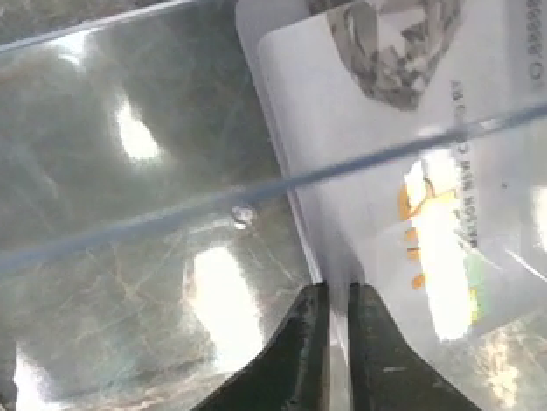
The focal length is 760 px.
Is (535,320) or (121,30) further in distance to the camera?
(535,320)

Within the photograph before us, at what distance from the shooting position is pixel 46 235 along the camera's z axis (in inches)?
6.33

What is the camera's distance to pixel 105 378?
0.615 ft

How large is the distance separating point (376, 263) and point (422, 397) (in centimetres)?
8.1

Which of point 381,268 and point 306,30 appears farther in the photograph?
point 381,268

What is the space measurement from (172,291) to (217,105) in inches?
1.89

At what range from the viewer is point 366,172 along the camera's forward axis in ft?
0.509

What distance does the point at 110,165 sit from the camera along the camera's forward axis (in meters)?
0.152

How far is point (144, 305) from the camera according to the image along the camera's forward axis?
0.174m

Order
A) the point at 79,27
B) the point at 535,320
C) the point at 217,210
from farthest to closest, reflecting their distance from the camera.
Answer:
the point at 535,320
the point at 217,210
the point at 79,27

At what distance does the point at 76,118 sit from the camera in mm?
145

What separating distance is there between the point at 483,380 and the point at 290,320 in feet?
0.317

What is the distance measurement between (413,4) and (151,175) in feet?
0.200

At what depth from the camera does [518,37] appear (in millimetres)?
142

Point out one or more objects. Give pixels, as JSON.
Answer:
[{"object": "clear plastic case", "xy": [123, 137]}]

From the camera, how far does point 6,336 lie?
17.6 centimetres

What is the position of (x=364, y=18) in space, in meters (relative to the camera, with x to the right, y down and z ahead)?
(0.017, -0.034, 0.137)

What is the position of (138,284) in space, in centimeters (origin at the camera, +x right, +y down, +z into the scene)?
(-2.9, 1.7, 17.1)
